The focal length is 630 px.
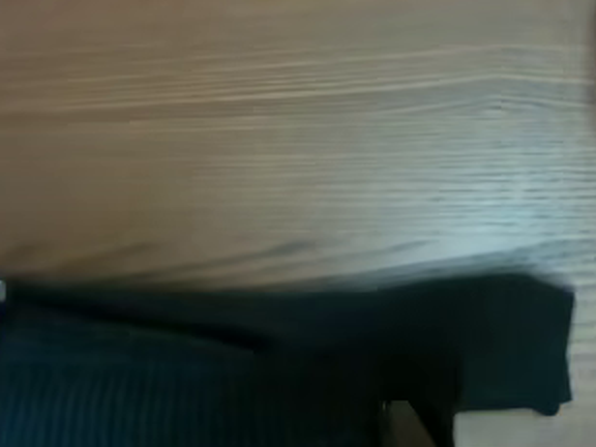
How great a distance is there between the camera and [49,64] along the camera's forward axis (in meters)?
0.455

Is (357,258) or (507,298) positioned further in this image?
(357,258)

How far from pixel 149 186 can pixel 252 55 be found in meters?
0.109

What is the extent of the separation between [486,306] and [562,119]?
0.400 ft

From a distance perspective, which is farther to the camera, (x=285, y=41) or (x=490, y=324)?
(x=285, y=41)

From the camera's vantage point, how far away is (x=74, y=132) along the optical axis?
1.449ft

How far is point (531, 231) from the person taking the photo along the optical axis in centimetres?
35.6

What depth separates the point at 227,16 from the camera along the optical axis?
0.426 metres

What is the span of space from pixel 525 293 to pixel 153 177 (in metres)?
0.245

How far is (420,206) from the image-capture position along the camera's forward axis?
1.229 ft

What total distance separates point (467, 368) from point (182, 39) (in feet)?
0.925

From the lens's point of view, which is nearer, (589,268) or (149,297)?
(589,268)

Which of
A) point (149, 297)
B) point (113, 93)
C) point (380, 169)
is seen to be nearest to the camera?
point (380, 169)

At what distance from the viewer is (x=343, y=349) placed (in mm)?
371

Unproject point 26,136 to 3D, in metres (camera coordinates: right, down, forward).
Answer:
(-0.184, -0.060, 0.450)

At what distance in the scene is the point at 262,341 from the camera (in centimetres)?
38.4

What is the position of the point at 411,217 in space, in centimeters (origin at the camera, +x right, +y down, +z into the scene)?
(6.9, -0.4, 37.5)

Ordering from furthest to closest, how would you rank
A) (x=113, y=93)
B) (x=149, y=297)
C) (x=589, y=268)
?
(x=113, y=93)
(x=149, y=297)
(x=589, y=268)

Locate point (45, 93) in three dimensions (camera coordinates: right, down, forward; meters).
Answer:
(-0.172, -0.090, 0.452)

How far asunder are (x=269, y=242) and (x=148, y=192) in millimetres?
90

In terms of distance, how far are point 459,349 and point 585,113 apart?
15.9cm

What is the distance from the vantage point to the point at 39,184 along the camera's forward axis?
1.450 ft

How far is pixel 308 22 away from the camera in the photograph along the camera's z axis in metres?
0.411
